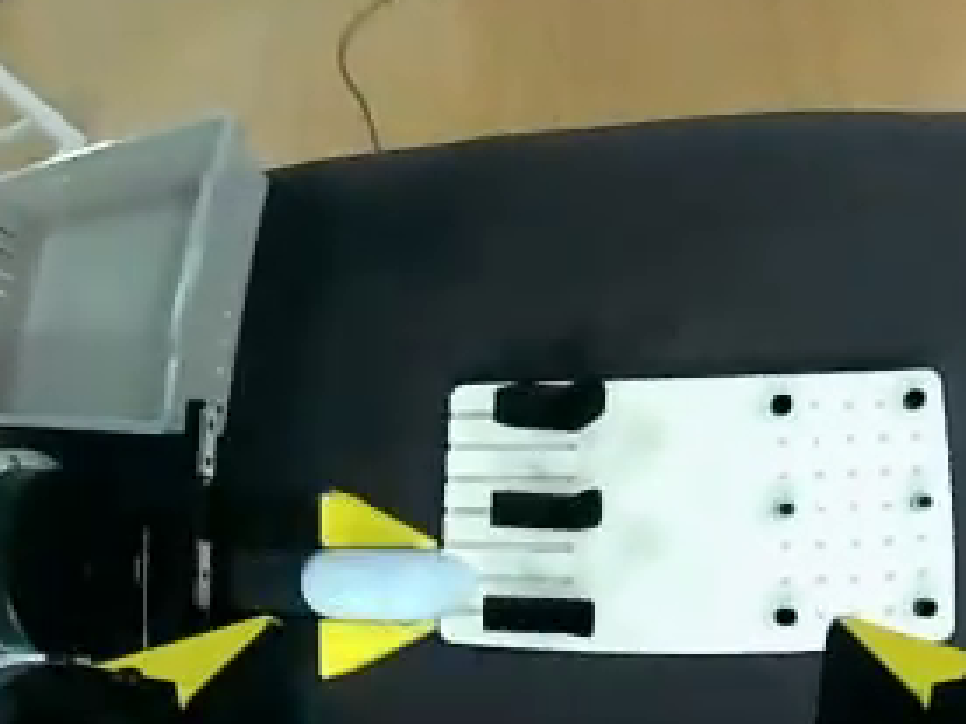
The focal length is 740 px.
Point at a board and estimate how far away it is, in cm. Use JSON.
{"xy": [712, 512], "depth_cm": 40.5}
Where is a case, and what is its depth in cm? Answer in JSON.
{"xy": [386, 585], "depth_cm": 21.4}
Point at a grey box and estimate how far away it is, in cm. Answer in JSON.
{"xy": [103, 274], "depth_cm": 56.5}
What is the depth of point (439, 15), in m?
1.570
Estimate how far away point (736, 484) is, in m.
0.407
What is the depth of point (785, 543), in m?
0.391
